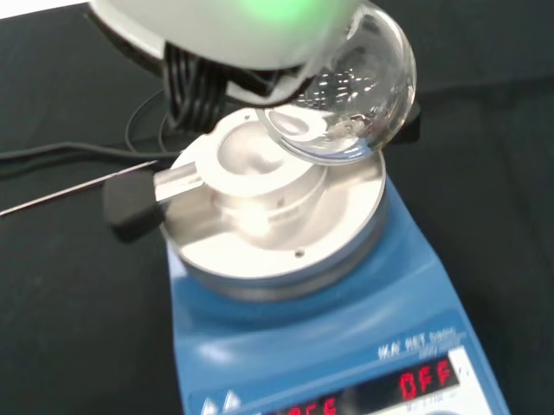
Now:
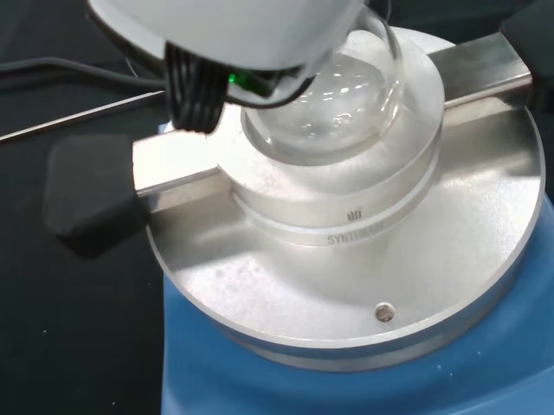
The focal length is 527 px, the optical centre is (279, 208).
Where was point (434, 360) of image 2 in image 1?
[334, 287]
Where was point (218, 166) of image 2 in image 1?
[204, 183]
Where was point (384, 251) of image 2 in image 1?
[300, 224]
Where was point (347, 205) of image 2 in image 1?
[276, 195]
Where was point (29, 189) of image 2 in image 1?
[59, 235]
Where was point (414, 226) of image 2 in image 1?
[315, 210]
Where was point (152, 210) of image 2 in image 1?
[165, 213]
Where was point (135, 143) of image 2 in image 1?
[154, 177]
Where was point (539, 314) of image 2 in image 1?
[392, 258]
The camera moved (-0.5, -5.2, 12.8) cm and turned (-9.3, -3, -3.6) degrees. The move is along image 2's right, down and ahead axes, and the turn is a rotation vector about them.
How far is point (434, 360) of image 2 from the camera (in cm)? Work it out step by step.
Same point in image 1: (334, 287)
Lens distortion: small
Without the rotation = (334, 287) rotated by (9.3, 3, 3.6) degrees = (359, 205)
Shift in y = 205 − 360 = -155 px
Pixels from centre = 205 − 208 = -3 px
Depth = (focal length × move down − pixels from centre × move ahead) / shift = (527 × (-5.2) − (-3) × 12.8) / (-155) = (-2740.4 − (-38.4)) / (-155) = -2702 / (-155) = 17.4 cm
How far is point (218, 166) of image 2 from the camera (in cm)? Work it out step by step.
Same point in image 1: (204, 183)
Lens distortion: small
Without the rotation = (204, 183) rotated by (9.3, 3, 3.6) degrees = (235, 92)
Shift in y = 92 − 166 = -74 px
Pixels from centre = 92 − 208 = -116 px
Depth = (focal length × move down − pixels from centre × move ahead) / shift = (527 × (-5.2) − (-116) × 12.8) / (-74) = (-2740.4 − (-1484.8)) / (-74) = -1255.6 / (-74) = 17.0 cm
